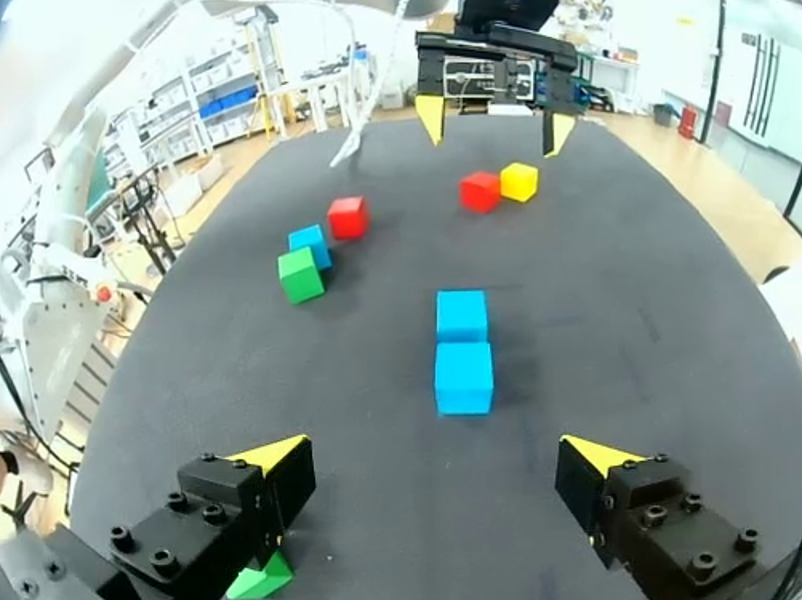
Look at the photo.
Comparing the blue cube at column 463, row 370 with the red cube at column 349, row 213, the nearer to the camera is the blue cube.
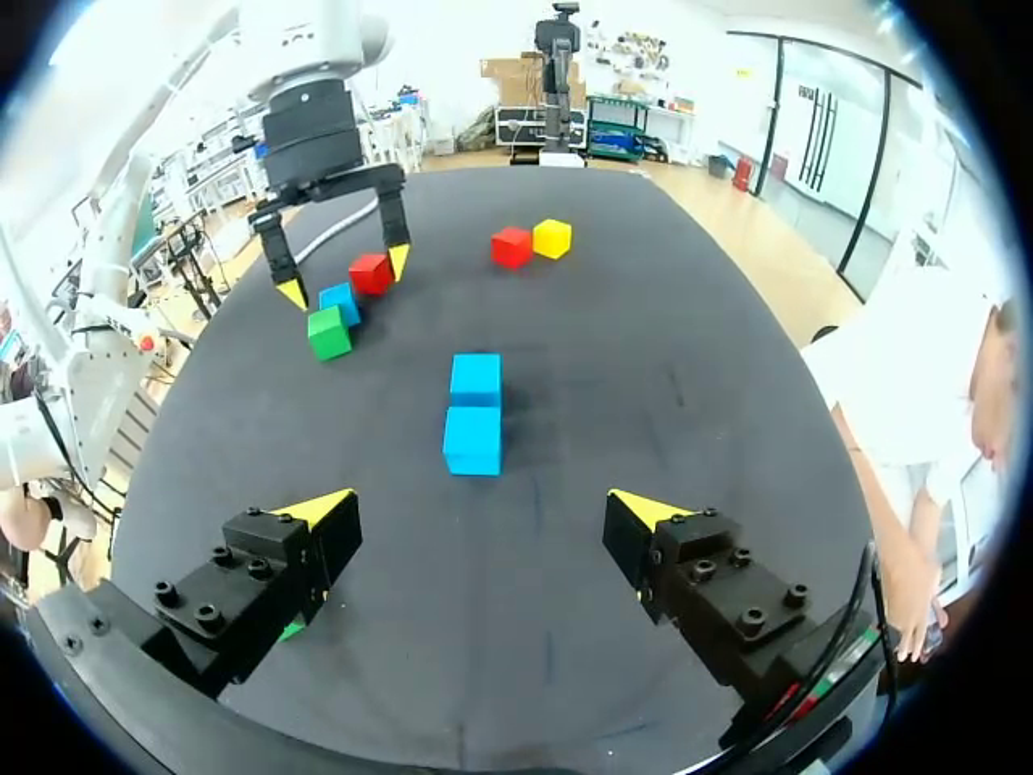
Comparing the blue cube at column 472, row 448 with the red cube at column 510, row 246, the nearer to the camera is the blue cube.
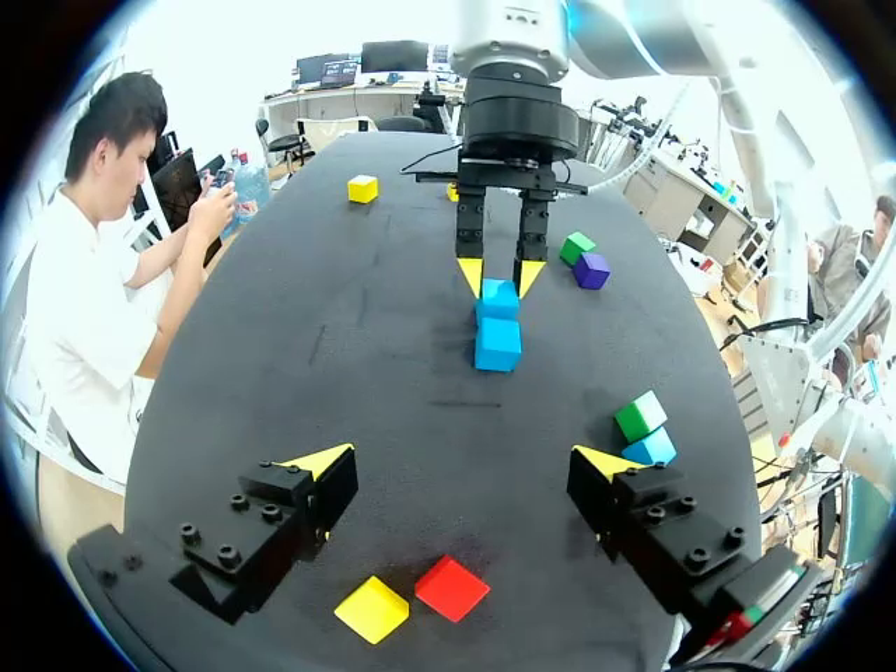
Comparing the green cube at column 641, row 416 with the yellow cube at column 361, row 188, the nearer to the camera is the green cube.
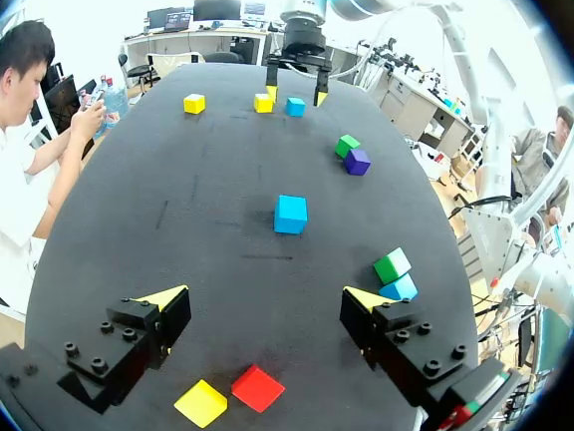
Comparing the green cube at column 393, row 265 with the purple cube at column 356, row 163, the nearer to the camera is the green cube.
